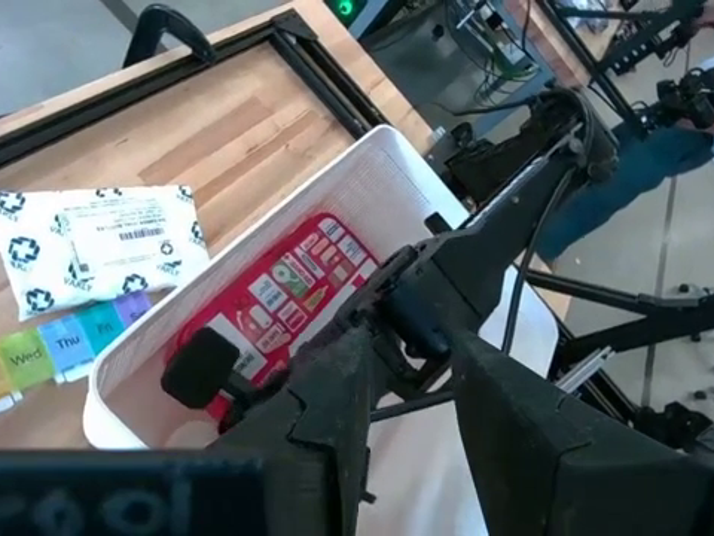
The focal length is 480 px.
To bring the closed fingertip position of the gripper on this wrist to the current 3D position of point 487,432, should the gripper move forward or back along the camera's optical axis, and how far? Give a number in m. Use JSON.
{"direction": "back", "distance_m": 0.027}

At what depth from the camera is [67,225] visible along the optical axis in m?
0.446

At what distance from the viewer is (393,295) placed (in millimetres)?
308

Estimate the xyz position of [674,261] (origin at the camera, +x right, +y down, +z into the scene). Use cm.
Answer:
(235.9, -5.0, 346.8)

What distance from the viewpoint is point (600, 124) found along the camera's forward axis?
0.390 meters

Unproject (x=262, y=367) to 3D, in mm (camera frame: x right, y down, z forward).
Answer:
(-87, 91, 447)

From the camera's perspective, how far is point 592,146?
381 millimetres

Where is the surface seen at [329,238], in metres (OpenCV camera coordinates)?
(-0.031, -0.033, 0.550)

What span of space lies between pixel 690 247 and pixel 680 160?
8.690 ft

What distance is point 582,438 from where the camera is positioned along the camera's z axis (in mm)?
60

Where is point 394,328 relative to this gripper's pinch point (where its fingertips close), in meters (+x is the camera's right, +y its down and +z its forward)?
(0.011, 0.020, 0.208)

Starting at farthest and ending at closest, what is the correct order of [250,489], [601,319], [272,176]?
[601,319]
[272,176]
[250,489]

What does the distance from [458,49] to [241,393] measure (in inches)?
99.05

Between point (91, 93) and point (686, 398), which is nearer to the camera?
point (91, 93)

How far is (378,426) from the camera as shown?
0.620 m

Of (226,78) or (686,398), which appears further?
(686,398)

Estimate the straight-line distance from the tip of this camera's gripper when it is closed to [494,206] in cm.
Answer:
25.9

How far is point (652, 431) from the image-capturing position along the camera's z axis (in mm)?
858

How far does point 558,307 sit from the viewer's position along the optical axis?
0.882 meters

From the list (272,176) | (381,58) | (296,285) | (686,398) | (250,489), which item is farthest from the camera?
(686,398)

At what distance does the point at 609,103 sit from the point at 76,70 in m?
1.699

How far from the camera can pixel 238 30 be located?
2.300ft

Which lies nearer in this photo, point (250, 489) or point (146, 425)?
point (250, 489)

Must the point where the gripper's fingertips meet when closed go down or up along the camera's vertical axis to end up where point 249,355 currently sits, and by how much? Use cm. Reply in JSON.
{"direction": "down", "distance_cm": 6.0}

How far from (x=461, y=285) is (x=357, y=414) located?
9.90 inches

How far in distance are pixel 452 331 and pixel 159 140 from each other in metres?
0.442
